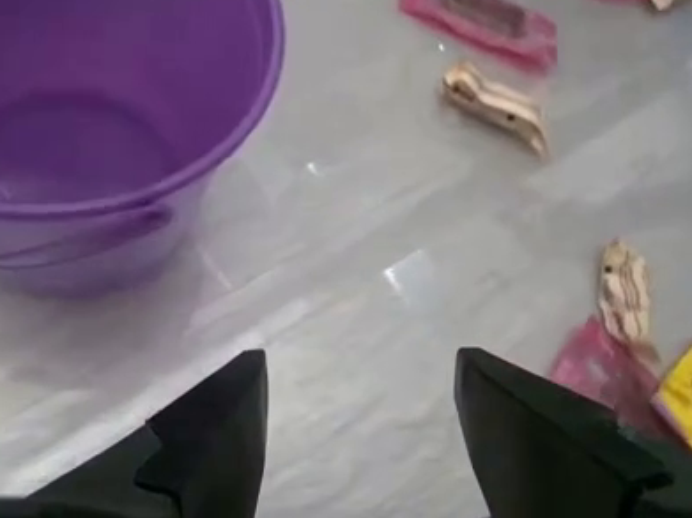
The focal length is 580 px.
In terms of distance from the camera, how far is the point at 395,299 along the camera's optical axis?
294 mm

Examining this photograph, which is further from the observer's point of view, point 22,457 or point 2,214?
point 22,457

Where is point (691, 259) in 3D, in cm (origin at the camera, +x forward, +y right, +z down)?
(37.6, 21.7, 0.0)

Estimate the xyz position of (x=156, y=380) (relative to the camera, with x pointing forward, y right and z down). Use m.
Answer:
(0.239, -0.081, 0.052)

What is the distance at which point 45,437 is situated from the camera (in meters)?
0.216

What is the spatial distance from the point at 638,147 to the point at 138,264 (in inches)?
13.21

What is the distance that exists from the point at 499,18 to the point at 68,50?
0.279 m

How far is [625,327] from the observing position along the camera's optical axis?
1.058ft

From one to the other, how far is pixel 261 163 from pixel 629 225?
0.764ft

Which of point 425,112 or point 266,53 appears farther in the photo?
point 425,112

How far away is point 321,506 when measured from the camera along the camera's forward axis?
242mm

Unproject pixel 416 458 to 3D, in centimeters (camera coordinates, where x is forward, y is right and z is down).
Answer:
(26.5, 3.2, 9.3)

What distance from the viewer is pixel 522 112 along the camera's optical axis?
1.157ft

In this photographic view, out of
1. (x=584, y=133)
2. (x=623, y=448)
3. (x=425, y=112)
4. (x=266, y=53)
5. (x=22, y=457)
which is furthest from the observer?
(x=584, y=133)

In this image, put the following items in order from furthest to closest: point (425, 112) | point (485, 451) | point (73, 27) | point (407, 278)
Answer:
point (425, 112) → point (407, 278) → point (73, 27) → point (485, 451)

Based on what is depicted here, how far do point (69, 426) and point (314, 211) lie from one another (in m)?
0.153

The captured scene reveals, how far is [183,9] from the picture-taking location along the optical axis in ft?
0.734

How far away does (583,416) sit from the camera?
0.253 feet

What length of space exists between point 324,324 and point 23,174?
0.508ft

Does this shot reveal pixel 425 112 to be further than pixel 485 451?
Yes

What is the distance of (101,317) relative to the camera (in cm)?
24.1

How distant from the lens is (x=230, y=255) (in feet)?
0.895

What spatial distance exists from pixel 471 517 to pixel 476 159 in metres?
0.198
